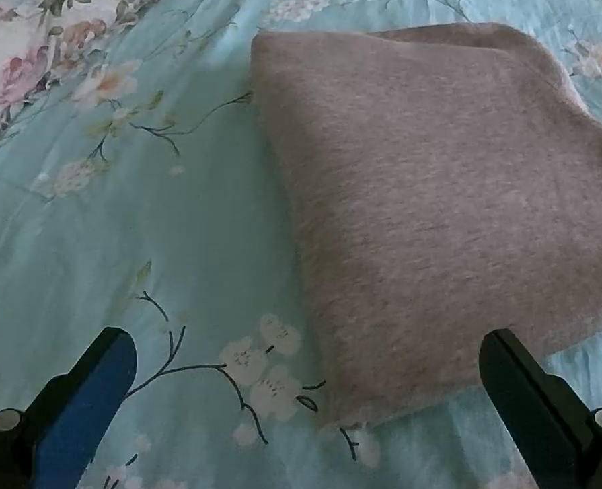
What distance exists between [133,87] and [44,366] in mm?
311

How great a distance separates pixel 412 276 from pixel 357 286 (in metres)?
0.025

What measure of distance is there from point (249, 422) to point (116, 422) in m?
0.075

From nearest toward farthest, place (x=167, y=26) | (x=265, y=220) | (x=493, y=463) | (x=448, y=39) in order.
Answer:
(x=493, y=463)
(x=265, y=220)
(x=448, y=39)
(x=167, y=26)

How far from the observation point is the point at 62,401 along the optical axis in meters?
0.075

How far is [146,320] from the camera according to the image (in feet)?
0.759

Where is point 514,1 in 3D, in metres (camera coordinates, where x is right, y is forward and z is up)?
(0.277, 0.417, 0.309)

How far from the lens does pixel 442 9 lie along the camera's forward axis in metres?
0.414

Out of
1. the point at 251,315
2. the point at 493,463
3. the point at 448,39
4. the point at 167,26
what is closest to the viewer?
the point at 493,463

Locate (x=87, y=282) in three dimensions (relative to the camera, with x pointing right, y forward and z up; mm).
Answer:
(-143, 254, -28)

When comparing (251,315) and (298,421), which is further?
(251,315)

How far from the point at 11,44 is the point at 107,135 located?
0.245m

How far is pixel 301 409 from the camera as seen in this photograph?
187mm

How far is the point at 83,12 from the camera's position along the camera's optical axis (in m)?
0.467

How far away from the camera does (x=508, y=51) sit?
0.272m

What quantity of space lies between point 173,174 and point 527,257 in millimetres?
253

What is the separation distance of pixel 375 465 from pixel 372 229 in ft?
0.363

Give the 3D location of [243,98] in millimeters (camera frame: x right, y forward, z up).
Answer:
(-52, 354, 130)

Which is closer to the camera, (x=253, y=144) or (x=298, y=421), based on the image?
(x=298, y=421)

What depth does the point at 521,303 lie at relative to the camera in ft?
0.556

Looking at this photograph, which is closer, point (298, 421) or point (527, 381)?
point (527, 381)

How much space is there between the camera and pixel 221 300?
0.769 ft

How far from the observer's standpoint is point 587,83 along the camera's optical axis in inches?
13.01
